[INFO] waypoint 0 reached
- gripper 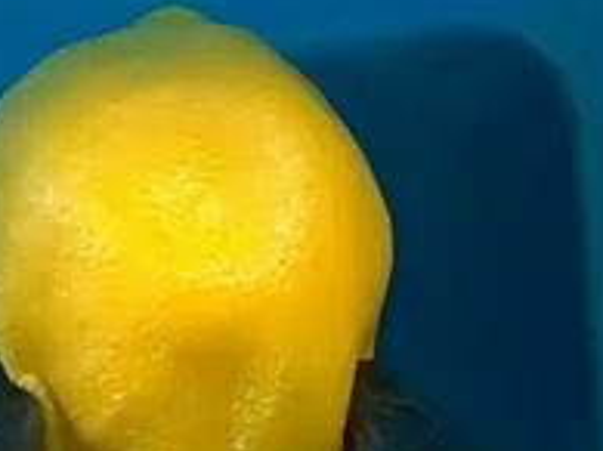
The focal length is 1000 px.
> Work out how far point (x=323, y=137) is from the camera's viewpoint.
3.9in
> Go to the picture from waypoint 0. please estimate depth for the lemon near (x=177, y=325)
3.6in
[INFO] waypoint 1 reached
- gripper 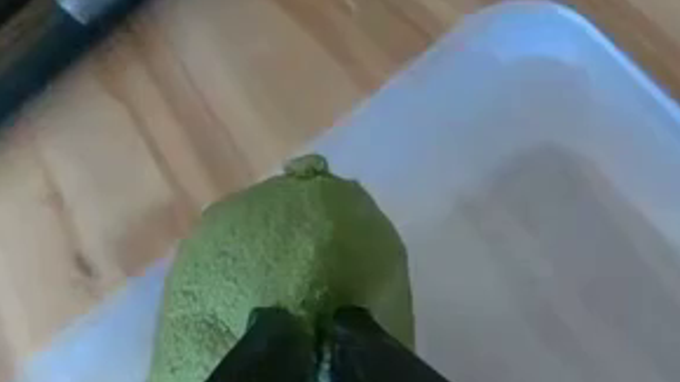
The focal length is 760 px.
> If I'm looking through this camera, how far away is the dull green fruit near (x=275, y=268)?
4.5in
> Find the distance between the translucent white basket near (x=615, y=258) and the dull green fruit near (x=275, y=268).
5.7in
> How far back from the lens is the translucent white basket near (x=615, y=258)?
8.9in
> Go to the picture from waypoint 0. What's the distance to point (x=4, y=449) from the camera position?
3.0in
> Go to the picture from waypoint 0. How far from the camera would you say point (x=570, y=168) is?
6.3in
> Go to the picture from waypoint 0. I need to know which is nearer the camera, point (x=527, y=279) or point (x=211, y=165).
point (x=211, y=165)
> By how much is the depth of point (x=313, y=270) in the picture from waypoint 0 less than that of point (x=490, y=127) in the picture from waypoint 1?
6.3in
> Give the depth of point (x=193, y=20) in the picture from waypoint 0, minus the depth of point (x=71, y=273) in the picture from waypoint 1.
-7.4in
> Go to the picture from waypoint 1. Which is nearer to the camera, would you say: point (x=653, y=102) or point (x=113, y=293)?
point (x=653, y=102)
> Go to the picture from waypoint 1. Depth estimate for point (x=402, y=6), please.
11.2in
